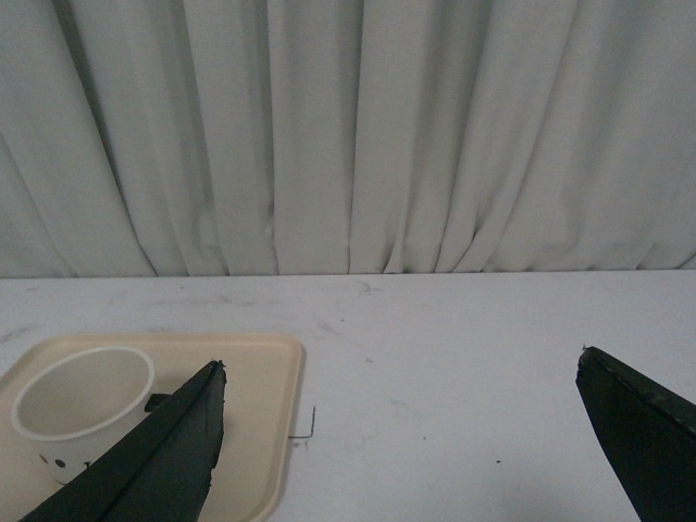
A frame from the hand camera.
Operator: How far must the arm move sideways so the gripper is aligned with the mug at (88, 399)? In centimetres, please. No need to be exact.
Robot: left 23 cm
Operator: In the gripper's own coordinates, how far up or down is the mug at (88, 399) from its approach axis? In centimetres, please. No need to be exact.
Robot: down 22 cm
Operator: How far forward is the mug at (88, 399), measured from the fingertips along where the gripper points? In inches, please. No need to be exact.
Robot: 7 in
